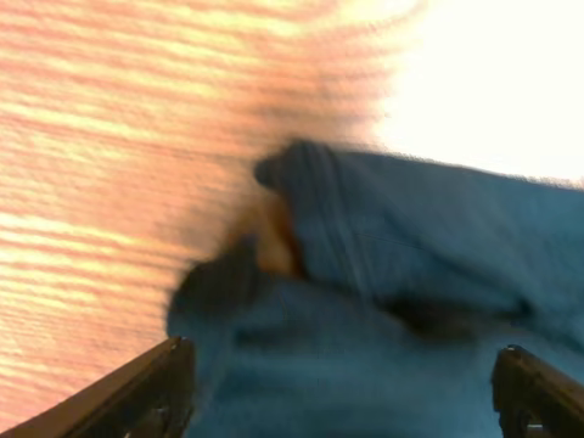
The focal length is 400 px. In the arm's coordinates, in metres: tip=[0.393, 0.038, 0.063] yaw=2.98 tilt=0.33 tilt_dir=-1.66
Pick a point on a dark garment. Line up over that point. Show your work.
Dark garment: at (469, 262)
Where the gripper would land: (348, 282)
Gap right in the picture ≈ 0.048 m
Gap up in the picture ≈ 0.010 m
Picture right, in the arm's axes = (cos(yaw), sin(yaw)) = (cos(2.98), sin(2.98)) = (-0.987, 0.161)
Picture up, in the arm's axes = (-sin(yaw), cos(yaw)) = (-0.161, -0.987)
Move = gap right * picture right + gap up * picture up = 0.048 * (-0.987, 0.161) + 0.010 * (-0.161, -0.987) = (-0.049, -0.002) m
Target = tip + move = (0.393, 0.038) + (-0.049, -0.002) = (0.344, 0.036) m
Distance to move = sqrt((-0.049)^2 + (-0.002)^2) = 0.049 m
Lined up to begin with (within 0.02 m)? 0.049 >= 0.02, so no
